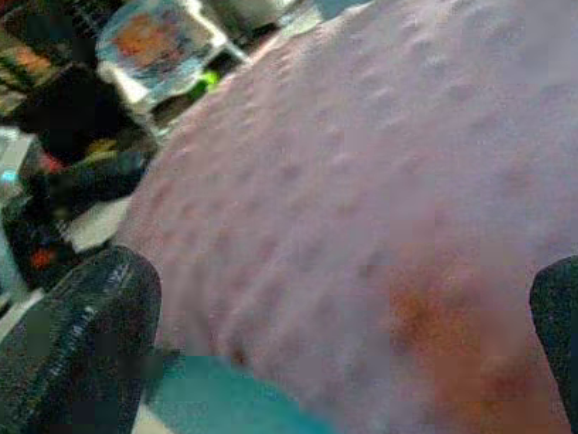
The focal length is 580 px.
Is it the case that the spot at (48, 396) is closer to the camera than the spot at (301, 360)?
Yes

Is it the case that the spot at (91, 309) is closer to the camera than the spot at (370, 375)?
Yes

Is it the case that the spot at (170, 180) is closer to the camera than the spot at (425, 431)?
No

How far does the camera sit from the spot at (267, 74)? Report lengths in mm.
368

